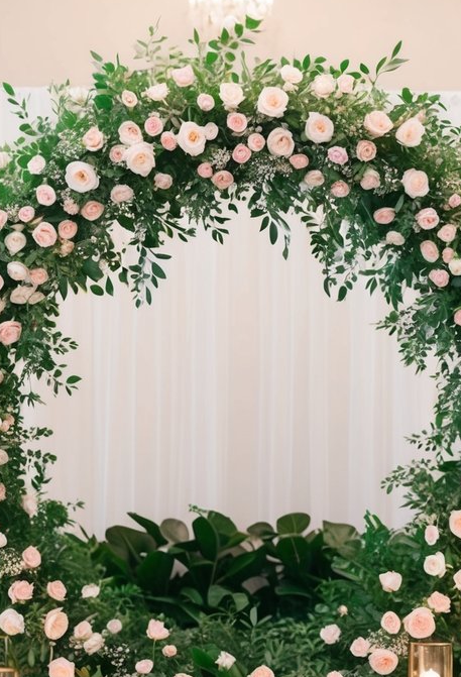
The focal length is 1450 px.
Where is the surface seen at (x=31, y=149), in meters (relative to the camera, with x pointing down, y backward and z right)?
(-0.74, -5.66, -0.78)

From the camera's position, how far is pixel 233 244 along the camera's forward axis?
783 cm

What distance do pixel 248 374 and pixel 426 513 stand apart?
2152 mm

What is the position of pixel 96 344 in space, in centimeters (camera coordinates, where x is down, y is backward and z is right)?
(3, -783, -73)

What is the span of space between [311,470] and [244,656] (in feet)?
6.79

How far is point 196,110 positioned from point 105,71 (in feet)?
1.27

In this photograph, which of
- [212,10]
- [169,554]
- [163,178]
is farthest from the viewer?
[212,10]

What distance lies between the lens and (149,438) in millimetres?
7833

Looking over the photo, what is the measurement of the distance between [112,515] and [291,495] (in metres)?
0.97

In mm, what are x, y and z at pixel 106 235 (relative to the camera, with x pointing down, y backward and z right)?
(-408, -5724, -492)

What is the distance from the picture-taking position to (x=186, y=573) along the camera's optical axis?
7.46m

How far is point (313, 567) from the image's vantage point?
24.6 ft

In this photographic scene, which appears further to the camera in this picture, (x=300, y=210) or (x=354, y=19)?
(x=354, y=19)

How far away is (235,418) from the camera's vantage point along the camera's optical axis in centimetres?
789

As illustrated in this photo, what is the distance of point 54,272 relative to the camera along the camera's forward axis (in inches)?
222

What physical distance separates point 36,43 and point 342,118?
13.2 ft

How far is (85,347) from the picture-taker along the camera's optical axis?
25.7ft

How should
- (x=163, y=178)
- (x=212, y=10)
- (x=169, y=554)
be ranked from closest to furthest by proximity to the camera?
(x=163, y=178), (x=169, y=554), (x=212, y=10)

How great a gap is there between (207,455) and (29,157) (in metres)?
2.64

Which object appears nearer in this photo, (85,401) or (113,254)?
(113,254)

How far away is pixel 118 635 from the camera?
5.83 metres

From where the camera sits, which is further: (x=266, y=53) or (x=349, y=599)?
(x=266, y=53)

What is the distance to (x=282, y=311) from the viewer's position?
782 centimetres
